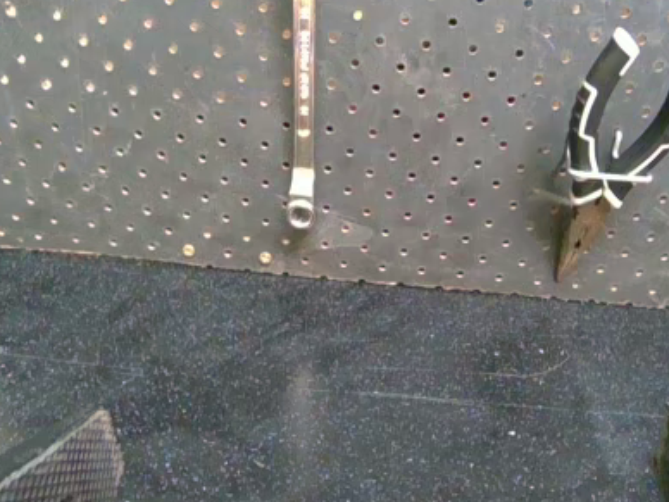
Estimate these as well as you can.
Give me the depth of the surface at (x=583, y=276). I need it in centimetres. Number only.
36.1

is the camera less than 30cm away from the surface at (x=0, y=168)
no

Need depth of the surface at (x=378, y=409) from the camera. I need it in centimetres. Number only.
29.1

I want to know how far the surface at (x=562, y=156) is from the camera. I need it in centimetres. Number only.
32.4

